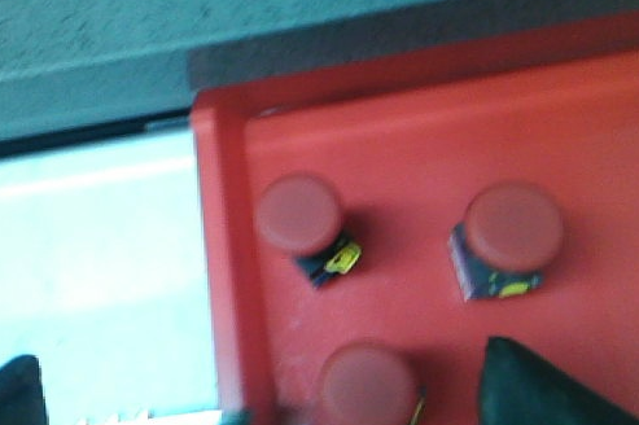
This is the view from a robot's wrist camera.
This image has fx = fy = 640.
Question: how far forward must the claw go to be level with the red plastic tray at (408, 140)
Answer: ~242 millimetres.

Question: My fingers vs the red plastic tray: how far apart, left to right?
Answer: Right 78 millimetres.

